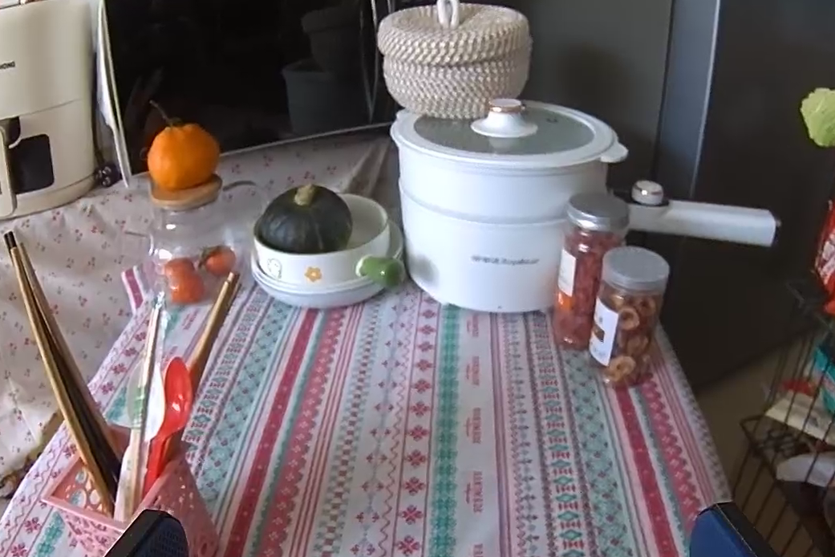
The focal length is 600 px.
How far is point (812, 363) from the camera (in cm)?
60.7
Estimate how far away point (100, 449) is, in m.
0.34
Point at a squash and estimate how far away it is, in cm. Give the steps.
Pixel: (309, 218)
Edges: (259, 219), (351, 219)
Span in the image = 351 - 259 = 92 px
Actual span ~ 10.1 cm
Depth = focal length * actual span / span in the image = 600 * 10.1 / 92 = 65.9 cm
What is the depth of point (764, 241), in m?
0.61
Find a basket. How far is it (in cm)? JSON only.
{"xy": [451, 55], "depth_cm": 55.5}
